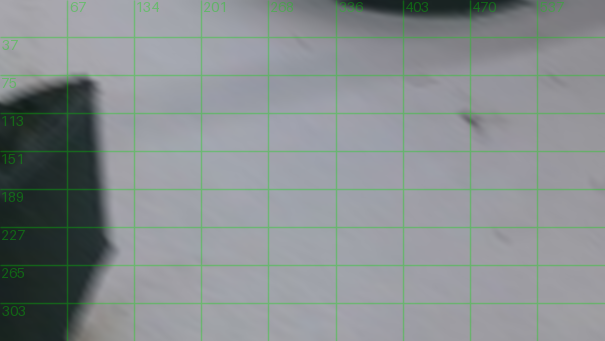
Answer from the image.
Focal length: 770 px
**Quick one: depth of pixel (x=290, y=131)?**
Estimated at 20.8 cm.

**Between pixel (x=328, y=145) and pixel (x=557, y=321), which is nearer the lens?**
Pretty sure it's pixel (x=557, y=321).

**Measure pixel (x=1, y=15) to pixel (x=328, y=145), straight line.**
About 10.8 cm.

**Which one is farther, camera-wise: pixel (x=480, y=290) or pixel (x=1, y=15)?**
Pixel (x=1, y=15) is more distant.

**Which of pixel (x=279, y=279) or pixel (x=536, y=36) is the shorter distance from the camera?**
Pixel (x=279, y=279) is in front.

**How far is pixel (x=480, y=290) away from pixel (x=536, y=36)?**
About 11.6 cm.

